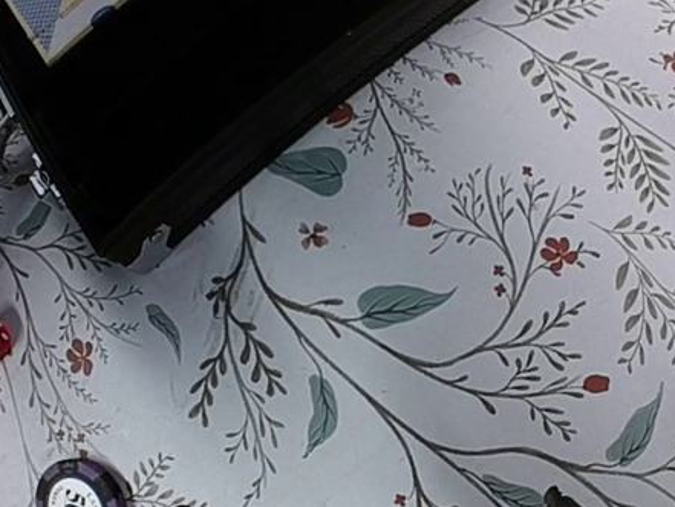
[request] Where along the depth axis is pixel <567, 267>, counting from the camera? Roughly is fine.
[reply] 17cm
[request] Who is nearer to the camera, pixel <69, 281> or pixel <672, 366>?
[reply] pixel <672, 366>
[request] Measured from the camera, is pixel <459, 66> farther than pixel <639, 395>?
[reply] yes
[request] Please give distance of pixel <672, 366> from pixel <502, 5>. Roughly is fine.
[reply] 16cm
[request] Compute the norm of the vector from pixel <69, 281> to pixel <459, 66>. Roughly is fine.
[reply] 18cm
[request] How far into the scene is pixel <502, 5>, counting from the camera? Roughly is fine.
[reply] 20cm
